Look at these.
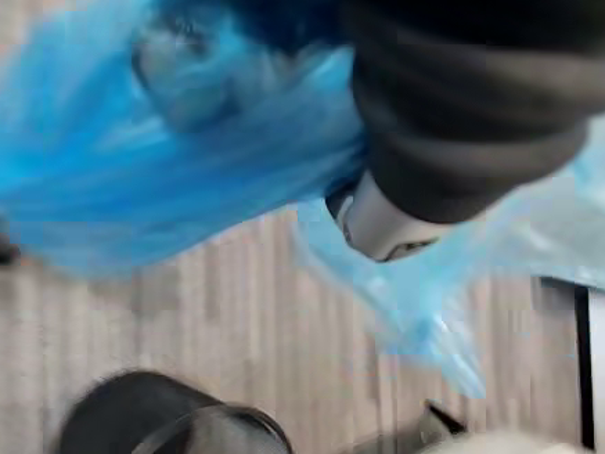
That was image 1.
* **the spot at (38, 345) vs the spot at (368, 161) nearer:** spot at (368, 161)
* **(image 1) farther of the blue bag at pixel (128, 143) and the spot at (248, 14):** blue bag at pixel (128, 143)
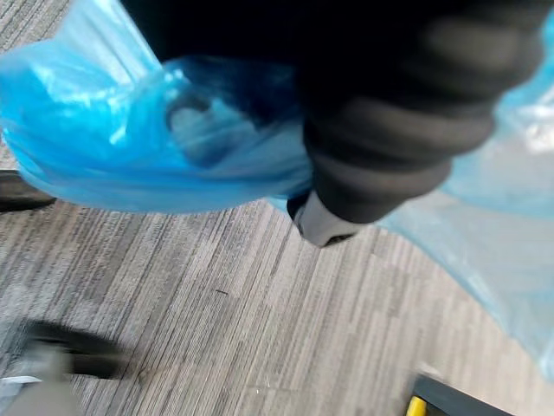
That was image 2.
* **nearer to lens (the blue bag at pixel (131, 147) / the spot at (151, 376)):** blue bag at pixel (131, 147)
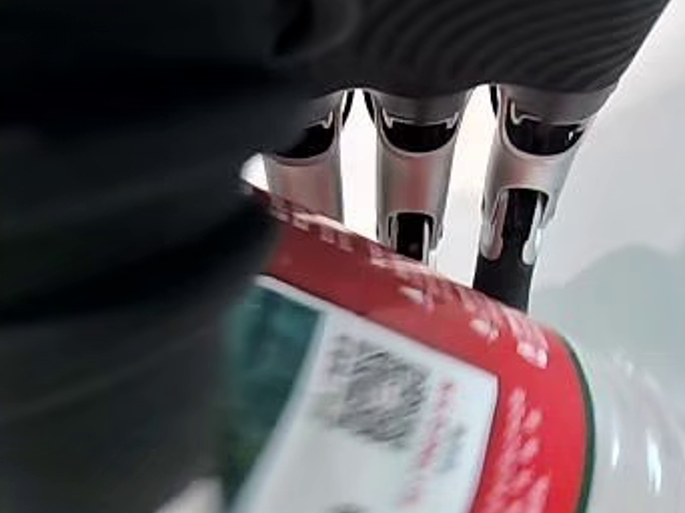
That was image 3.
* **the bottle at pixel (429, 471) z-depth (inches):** 2.8
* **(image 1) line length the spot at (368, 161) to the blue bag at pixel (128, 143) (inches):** 2.2
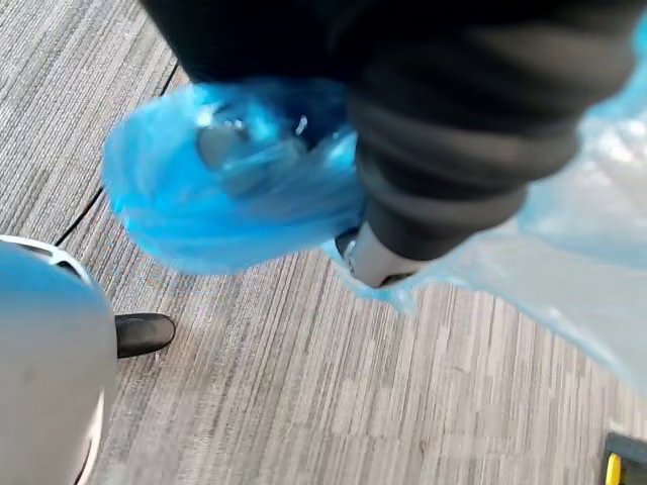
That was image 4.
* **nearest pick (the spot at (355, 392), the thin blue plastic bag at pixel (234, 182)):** thin blue plastic bag at pixel (234, 182)
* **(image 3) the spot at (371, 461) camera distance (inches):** 2.8
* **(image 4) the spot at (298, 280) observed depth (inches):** 26.4
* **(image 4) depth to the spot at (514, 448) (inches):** 39.6
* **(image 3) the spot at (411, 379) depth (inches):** 2.9
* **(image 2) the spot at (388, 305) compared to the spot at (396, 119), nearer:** spot at (396, 119)
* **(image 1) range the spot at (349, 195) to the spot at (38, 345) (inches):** 22.6
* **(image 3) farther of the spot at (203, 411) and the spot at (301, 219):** spot at (301, 219)
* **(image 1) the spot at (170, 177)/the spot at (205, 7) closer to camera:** spot at (205, 7)
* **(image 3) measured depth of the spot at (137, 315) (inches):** 2.1
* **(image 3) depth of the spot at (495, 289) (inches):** 5.6
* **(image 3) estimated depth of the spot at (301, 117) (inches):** 2.4
